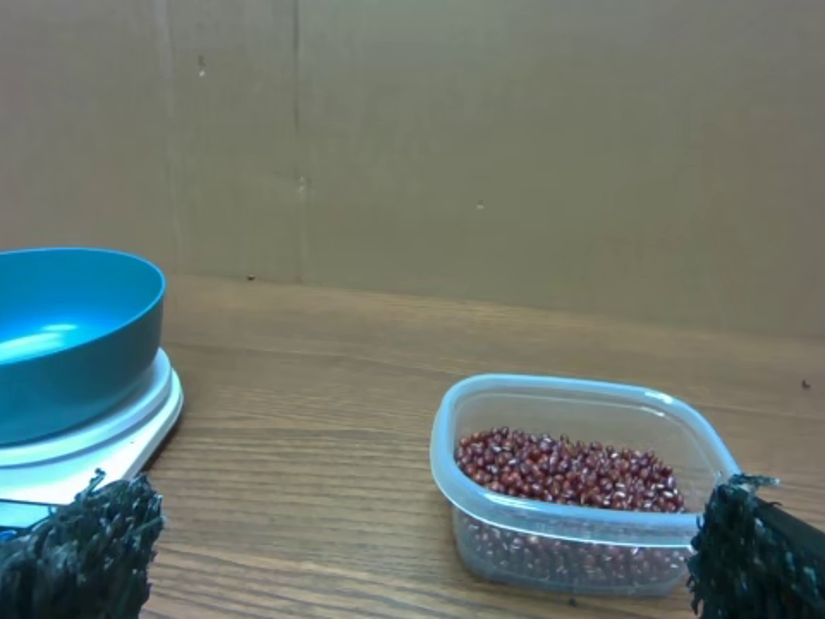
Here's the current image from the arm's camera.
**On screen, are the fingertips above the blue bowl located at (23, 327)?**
no

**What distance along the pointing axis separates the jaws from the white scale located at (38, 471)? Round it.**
17 centimetres

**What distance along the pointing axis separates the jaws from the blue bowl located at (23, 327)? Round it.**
28 centimetres

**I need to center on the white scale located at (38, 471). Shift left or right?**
left

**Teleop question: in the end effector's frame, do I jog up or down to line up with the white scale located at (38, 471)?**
down

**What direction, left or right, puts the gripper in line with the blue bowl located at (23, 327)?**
left

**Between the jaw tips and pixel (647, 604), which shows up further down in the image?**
pixel (647, 604)

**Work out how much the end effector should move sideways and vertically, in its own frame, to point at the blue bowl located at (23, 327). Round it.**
left 30 centimetres, down 11 centimetres

